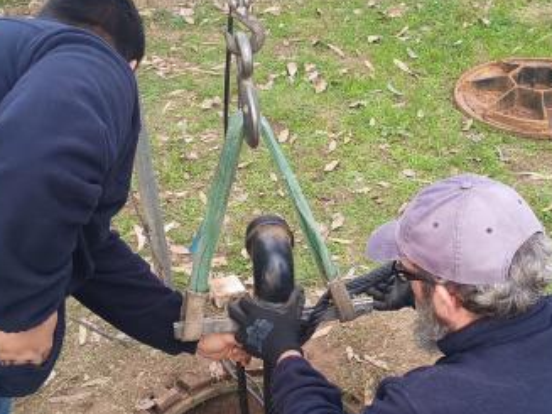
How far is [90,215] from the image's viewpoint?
1890mm

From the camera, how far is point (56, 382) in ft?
12.8

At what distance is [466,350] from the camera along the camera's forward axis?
213 centimetres

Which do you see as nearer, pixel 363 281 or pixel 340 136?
pixel 363 281

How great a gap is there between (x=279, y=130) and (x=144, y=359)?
2.07 m

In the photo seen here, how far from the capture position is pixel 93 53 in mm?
1999

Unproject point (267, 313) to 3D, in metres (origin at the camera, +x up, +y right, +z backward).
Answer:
(-0.29, -0.02, -2.44)

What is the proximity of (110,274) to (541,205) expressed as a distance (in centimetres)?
286

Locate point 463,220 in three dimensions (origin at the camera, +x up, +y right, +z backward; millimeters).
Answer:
(-32, 452, -2137)

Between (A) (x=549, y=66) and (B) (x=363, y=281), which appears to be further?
(A) (x=549, y=66)

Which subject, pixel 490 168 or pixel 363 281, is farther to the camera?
pixel 490 168

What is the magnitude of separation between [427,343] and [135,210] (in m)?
3.02

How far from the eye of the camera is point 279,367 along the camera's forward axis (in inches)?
95.1

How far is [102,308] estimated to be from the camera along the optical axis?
2.83 meters

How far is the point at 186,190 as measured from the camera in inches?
202

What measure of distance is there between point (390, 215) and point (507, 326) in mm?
2734

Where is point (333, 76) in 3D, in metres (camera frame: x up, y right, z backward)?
(0.90, 0.40, -6.10)

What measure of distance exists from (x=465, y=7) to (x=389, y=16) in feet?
1.99

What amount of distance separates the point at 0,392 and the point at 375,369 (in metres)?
2.01

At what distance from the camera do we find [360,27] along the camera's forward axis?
21.9ft

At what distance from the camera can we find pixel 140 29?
7.63ft
